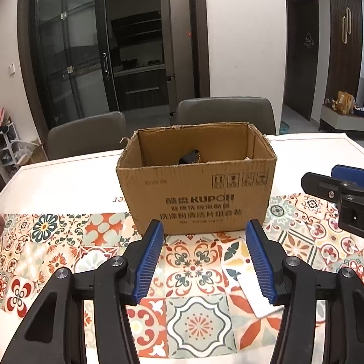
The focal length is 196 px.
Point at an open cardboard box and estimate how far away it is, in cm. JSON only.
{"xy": [197, 187], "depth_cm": 27.6}
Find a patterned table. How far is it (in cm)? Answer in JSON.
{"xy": [54, 237], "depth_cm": 32.8}
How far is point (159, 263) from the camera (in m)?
0.299
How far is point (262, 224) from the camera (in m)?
0.340
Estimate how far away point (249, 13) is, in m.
0.986
